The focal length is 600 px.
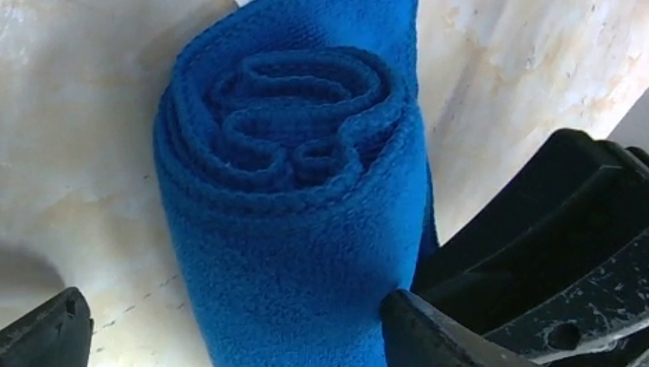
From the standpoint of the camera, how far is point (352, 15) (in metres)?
0.168

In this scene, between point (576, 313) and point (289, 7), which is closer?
point (289, 7)

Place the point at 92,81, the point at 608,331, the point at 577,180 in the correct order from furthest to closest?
the point at 577,180
the point at 608,331
the point at 92,81

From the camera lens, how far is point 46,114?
0.401 feet

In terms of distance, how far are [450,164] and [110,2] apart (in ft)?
0.621

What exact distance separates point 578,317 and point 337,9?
0.109 m

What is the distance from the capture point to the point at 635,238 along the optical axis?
0.181 meters

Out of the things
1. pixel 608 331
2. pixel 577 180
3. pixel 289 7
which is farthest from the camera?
pixel 577 180

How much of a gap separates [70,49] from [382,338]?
0.106m

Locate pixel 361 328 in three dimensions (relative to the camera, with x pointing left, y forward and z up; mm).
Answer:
(-9, 157, -38)

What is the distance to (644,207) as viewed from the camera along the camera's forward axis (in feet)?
0.628

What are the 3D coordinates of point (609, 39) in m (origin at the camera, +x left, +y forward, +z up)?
(-0.159, 0.373, 0.081)

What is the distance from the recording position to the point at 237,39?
0.146 metres

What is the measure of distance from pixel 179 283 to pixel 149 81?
0.212 feet

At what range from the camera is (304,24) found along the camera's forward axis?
0.157 meters

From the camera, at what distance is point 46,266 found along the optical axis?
136mm

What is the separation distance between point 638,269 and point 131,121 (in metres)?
0.142

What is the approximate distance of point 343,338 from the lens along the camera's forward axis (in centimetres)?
15.6

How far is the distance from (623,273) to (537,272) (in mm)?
30

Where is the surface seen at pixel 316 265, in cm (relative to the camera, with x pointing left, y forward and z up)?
(0.2, 14.0, -1.9)

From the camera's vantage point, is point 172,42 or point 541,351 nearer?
point 172,42

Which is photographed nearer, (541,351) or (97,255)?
(97,255)

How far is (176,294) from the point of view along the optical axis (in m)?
0.176
